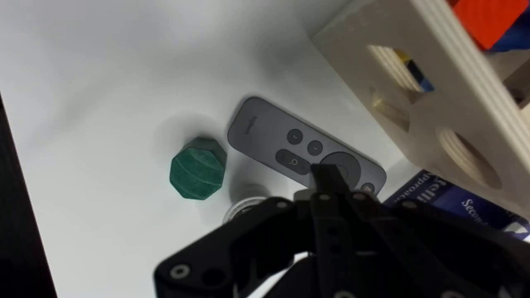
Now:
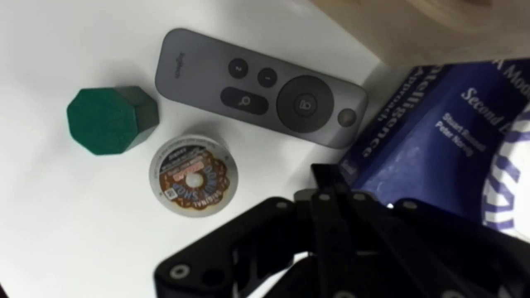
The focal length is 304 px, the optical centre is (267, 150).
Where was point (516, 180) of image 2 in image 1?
hidden
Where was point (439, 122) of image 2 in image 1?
hidden
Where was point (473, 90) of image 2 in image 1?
[470, 200]
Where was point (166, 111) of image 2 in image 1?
[228, 156]
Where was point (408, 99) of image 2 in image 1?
[421, 194]
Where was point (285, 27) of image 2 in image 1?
[338, 114]
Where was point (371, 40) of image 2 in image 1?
[402, 142]
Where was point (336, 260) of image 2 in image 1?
on the gripper
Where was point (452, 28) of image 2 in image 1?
[470, 176]
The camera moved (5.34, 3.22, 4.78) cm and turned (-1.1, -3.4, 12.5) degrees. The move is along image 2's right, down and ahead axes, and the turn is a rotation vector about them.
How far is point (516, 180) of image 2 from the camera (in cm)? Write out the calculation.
In image 1: hidden, so can't triangulate
Depth by eye: about 14.6 cm
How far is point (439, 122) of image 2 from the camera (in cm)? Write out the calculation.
In image 1: hidden, so can't triangulate
Depth by eye: about 17.5 cm
